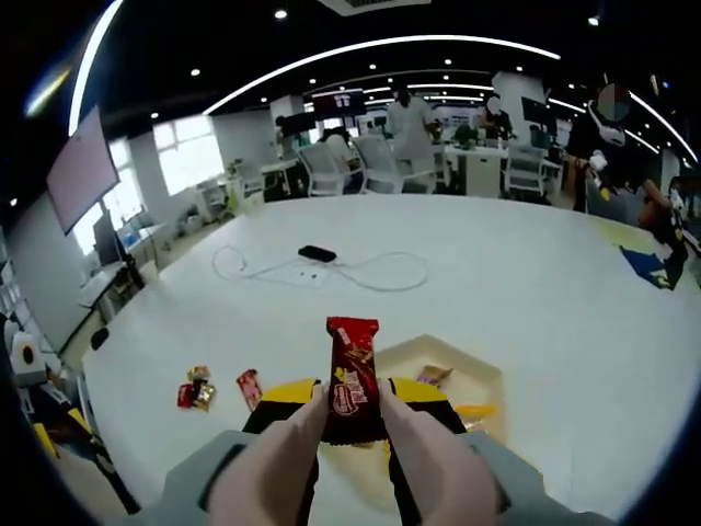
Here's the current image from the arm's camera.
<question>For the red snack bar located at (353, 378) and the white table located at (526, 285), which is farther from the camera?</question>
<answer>the white table</answer>
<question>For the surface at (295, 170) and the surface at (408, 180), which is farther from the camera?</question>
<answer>the surface at (295, 170)</answer>
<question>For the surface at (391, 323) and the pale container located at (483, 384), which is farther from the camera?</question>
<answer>the surface at (391, 323)</answer>
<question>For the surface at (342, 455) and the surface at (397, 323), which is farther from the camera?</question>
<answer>the surface at (397, 323)</answer>
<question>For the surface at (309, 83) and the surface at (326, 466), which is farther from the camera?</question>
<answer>the surface at (309, 83)</answer>
